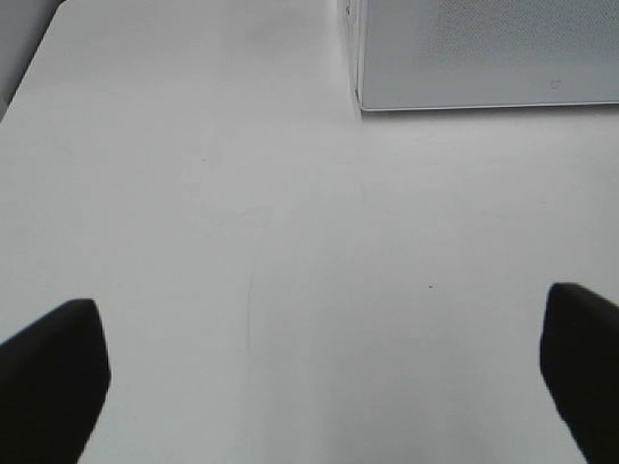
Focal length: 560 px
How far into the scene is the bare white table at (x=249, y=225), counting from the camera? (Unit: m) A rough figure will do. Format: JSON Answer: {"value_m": 0.46}
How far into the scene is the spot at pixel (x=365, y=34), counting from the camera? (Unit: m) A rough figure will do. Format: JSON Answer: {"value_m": 0.45}
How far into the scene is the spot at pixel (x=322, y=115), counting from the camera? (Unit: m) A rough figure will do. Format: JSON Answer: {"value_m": 0.54}
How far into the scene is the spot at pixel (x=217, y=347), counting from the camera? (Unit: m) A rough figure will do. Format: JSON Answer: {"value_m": 0.39}
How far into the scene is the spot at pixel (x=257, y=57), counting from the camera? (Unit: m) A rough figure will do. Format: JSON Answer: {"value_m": 0.60}
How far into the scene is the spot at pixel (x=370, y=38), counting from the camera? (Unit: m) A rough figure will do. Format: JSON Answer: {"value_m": 0.45}
